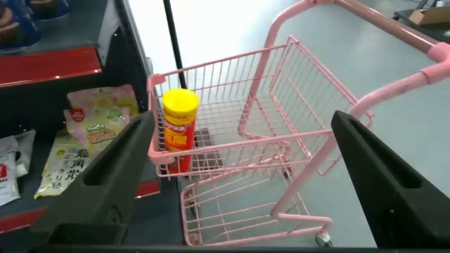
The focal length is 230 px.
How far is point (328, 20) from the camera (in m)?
2.789
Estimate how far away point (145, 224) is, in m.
0.979
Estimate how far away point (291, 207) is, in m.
1.053
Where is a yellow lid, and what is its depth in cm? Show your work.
Position in the image: (180, 98)
Endpoints: (162, 101), (199, 101)
Span in the image = 199 - 162 = 37 px
True span ≈ 6.7 cm
Distance from the camera = focal length * true span / span in the image = 230 * 6.7 / 37 = 41.6 cm
